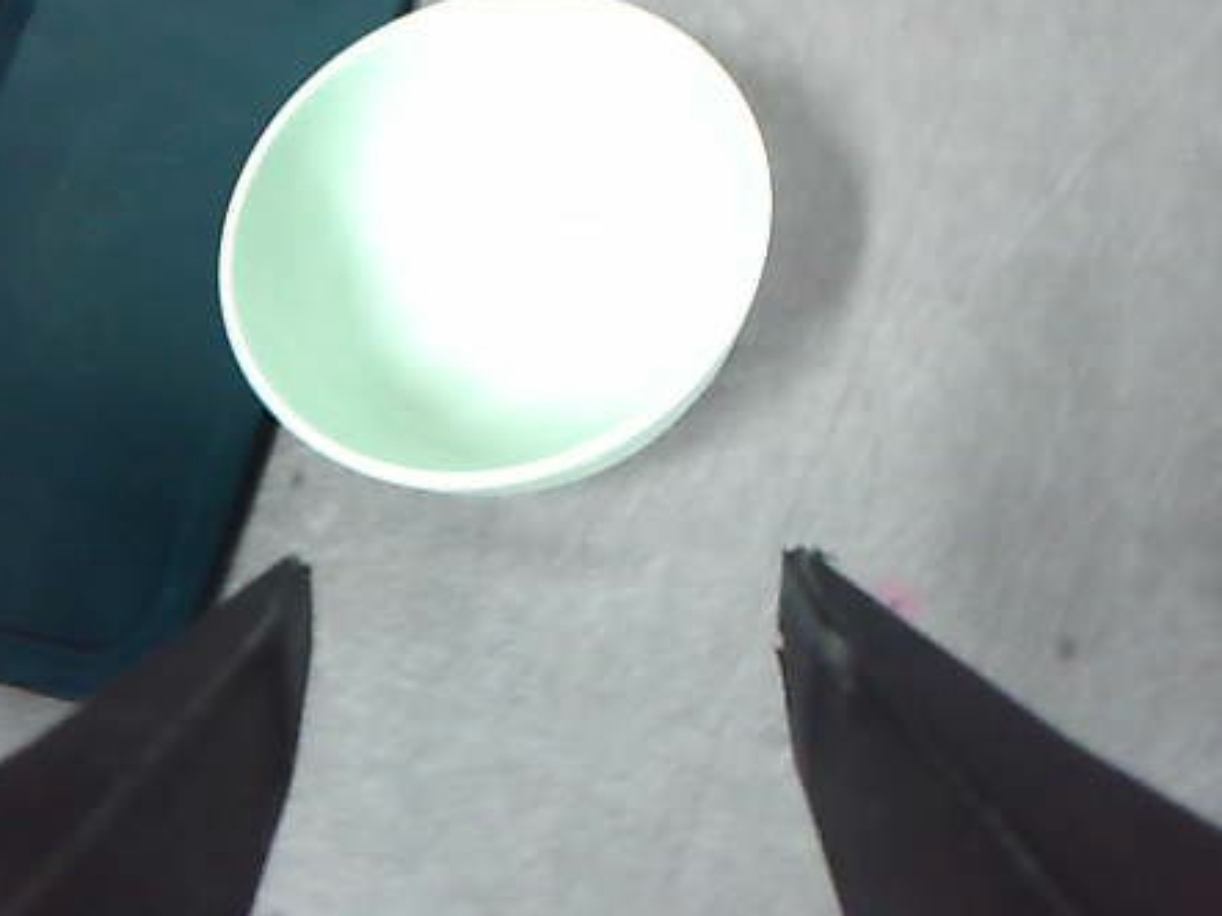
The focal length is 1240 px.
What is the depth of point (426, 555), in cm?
32.5
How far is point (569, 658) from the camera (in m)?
0.306
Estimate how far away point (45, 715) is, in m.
0.327
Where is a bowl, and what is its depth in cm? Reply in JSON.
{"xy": [495, 233], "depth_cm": 36.6}
